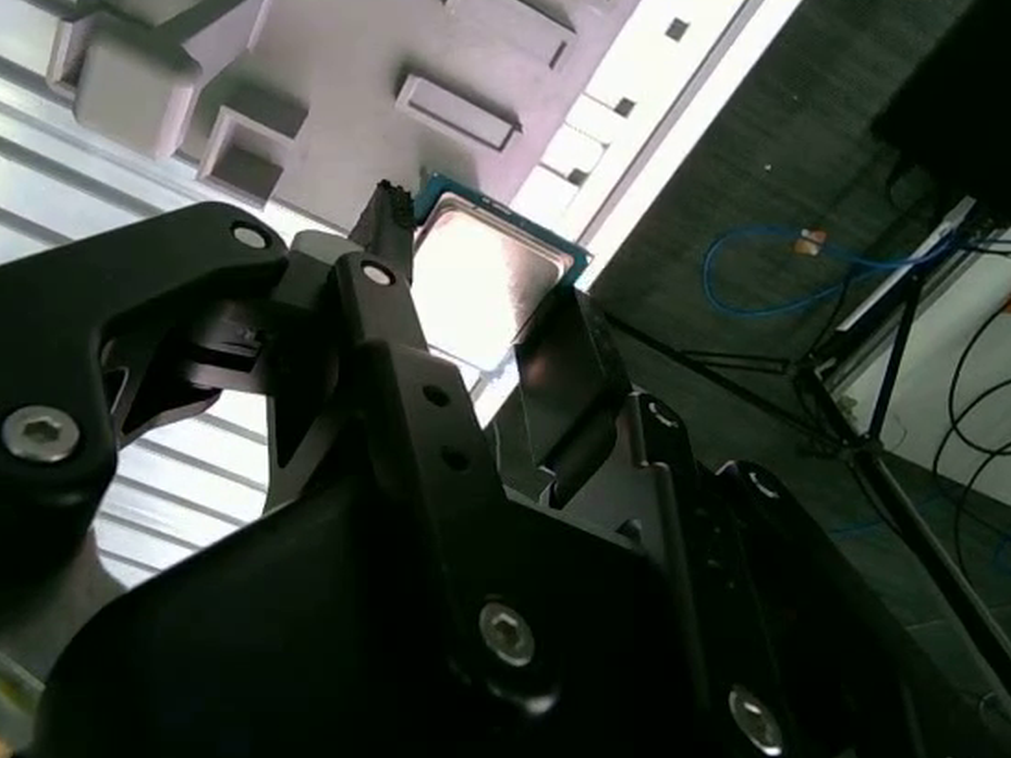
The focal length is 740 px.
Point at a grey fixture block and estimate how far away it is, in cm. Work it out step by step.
Pixel: (424, 100)
Endpoints: (401, 89), (509, 145)
Size in pixels = sqrt((509 - 401)^2 + (145 - 89)^2) = 122 px
Physical size: about 5.6 cm
Depth = focal length * physical size / size in pixels = 740 * 5.6 / 122 = 34.0 cm
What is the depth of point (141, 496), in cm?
49.6
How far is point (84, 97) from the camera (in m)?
0.202
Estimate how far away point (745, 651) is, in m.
0.077
